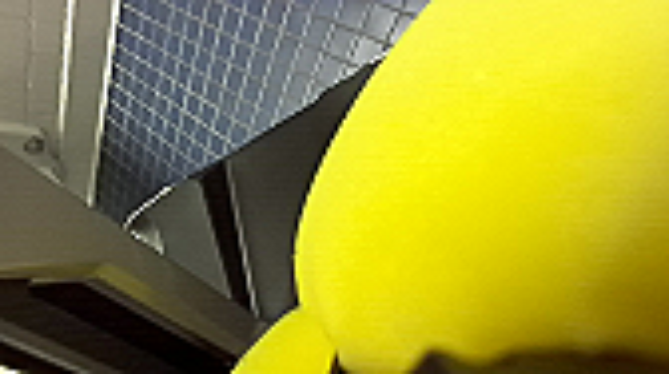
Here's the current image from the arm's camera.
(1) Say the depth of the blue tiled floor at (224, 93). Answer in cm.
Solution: 77.9cm.
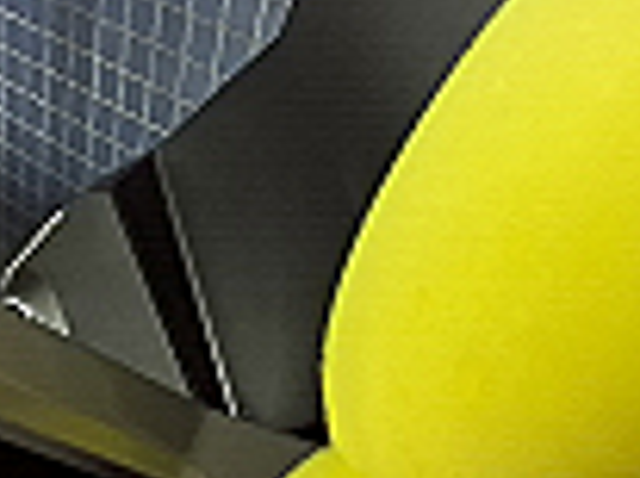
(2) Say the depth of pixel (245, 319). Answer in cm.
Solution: 39.5cm.
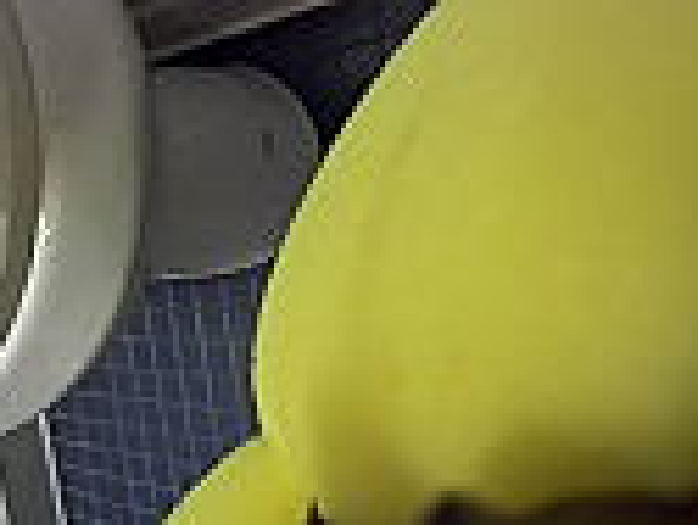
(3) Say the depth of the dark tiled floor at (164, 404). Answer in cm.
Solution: 78.0cm.
